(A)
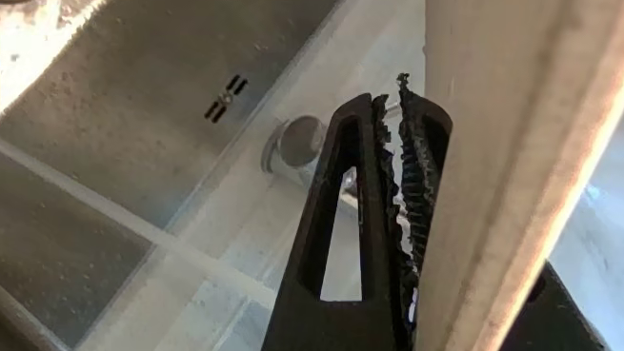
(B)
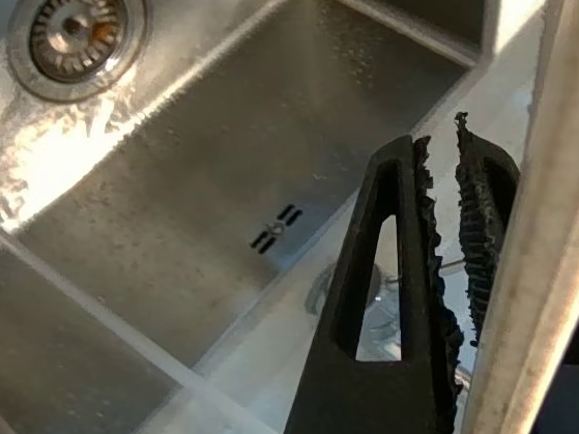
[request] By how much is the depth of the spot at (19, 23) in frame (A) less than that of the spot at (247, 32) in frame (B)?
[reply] 11.4 cm.
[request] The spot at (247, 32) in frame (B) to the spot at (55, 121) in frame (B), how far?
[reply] 19.9 cm.
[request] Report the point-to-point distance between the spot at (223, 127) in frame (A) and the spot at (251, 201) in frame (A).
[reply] 7.0 cm.
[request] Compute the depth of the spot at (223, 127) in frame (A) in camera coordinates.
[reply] 54.0 cm.
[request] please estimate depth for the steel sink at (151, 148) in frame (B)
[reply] 60.1 cm.
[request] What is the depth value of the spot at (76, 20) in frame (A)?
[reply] 57.5 cm.
